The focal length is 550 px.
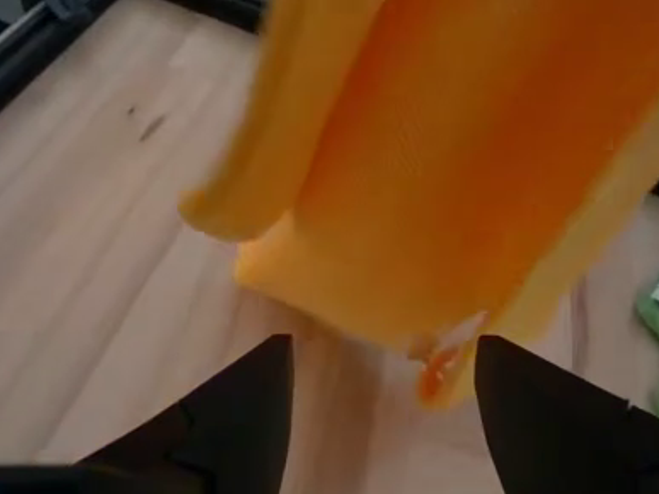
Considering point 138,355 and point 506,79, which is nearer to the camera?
point 506,79

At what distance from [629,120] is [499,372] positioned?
74 millimetres

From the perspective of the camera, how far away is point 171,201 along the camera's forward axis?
33.6 centimetres

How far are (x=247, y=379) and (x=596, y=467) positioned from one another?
49 millimetres

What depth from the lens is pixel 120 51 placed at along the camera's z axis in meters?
0.40

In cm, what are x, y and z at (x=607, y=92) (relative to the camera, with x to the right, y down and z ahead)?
(6.6, -3.7, 13.0)

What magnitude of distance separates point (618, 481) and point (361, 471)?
0.23 m

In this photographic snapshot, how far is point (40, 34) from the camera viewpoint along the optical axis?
369mm

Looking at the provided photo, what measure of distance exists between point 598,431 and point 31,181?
334 mm

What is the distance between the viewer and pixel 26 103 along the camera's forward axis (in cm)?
35.5

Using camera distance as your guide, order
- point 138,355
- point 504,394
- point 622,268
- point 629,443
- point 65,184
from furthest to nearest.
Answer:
point 622,268, point 65,184, point 138,355, point 504,394, point 629,443

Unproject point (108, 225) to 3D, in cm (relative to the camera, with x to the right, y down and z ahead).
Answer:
(-12.6, -1.2, 31.7)

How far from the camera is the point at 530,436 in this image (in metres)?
0.08

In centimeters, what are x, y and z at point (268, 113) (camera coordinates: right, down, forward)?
(-1.4, -3.1, 13.0)

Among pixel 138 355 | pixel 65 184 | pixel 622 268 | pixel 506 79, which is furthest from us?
pixel 622 268

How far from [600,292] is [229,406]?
1.192 ft

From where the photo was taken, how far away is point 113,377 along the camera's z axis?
26.9 cm

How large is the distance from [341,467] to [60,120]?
0.27 meters

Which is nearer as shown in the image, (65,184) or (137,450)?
(137,450)

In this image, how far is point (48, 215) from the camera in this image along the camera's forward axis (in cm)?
31.2

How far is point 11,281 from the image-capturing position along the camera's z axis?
0.28 metres

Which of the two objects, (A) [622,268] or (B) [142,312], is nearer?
(B) [142,312]

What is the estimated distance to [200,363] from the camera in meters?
0.28
